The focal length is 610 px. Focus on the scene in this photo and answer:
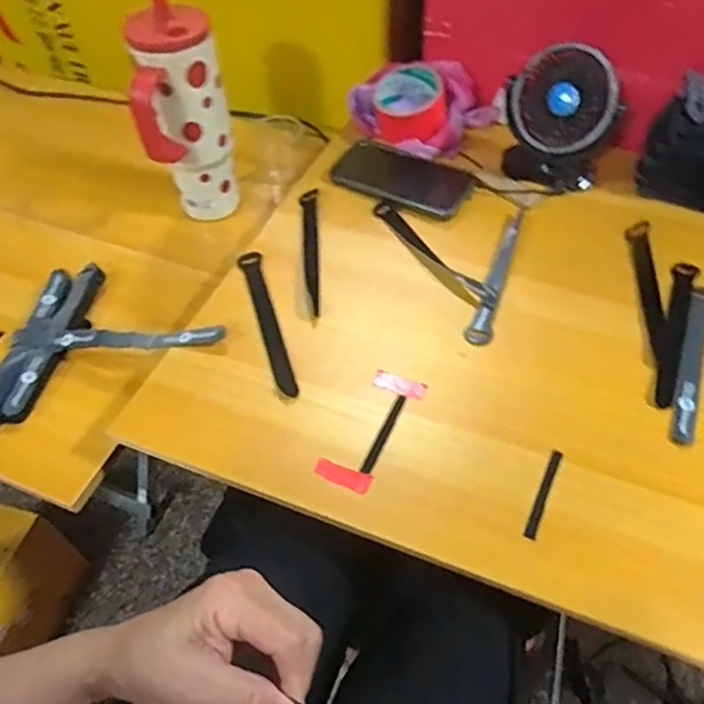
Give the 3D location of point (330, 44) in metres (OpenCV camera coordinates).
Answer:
(-0.032, -0.469, 0.976)

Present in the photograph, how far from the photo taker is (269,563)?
19.71 inches

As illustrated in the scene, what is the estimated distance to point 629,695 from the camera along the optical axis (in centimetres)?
86.5

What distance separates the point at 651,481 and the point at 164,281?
1.840 ft

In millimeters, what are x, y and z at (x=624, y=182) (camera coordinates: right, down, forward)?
(330, -203, 743)

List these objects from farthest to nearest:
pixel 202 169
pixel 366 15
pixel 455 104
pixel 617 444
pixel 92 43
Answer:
pixel 92 43
pixel 366 15
pixel 455 104
pixel 202 169
pixel 617 444

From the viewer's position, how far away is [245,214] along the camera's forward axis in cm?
79.6

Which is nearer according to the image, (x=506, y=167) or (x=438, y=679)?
(x=438, y=679)

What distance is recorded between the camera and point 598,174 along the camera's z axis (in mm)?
747

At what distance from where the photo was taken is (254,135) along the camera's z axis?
0.85 meters

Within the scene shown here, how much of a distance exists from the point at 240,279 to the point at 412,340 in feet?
0.65

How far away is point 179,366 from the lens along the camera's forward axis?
573mm

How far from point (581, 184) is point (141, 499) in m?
0.82

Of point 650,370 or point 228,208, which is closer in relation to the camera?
point 650,370

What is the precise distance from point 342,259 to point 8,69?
3.193 ft

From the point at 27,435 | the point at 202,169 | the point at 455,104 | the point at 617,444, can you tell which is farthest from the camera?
the point at 455,104

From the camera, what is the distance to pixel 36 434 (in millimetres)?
606

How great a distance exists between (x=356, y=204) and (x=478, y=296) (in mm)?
194

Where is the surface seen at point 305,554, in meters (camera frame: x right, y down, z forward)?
(-0.039, 0.170, 0.499)

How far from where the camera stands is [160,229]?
80.0 cm

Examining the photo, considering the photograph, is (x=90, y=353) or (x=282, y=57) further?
(x=282, y=57)

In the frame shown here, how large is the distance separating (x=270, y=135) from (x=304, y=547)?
0.58 metres

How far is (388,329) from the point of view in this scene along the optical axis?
0.60 metres
